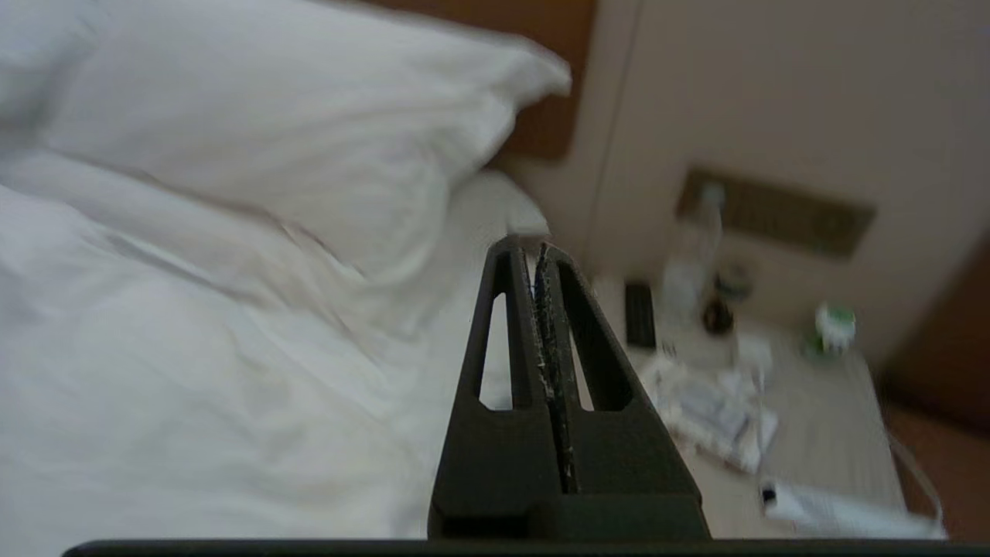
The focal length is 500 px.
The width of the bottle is 6.4 centimetres.
